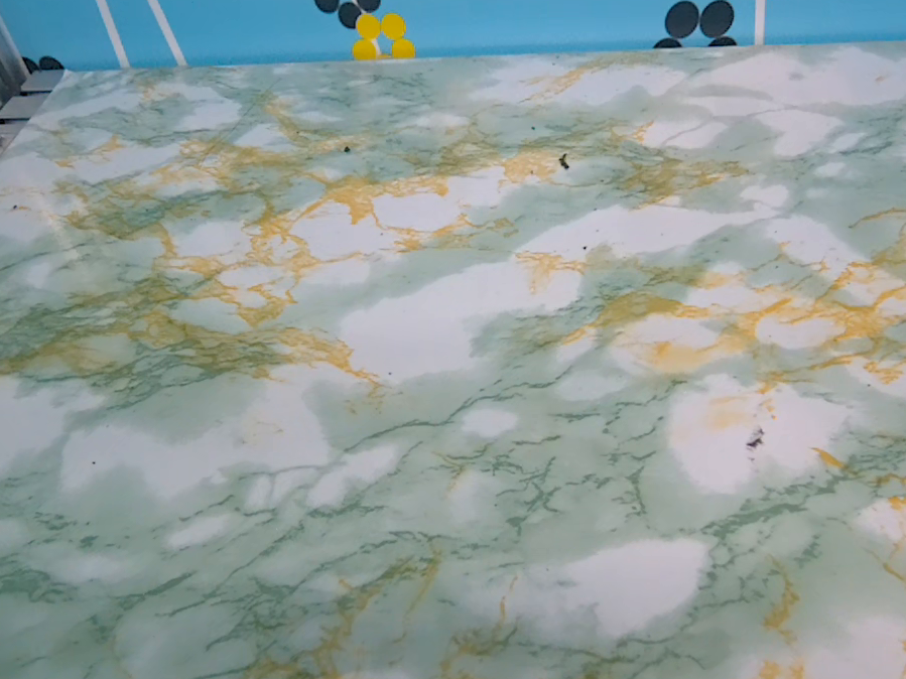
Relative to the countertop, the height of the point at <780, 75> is 0 cm.
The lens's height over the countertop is 18 cm.
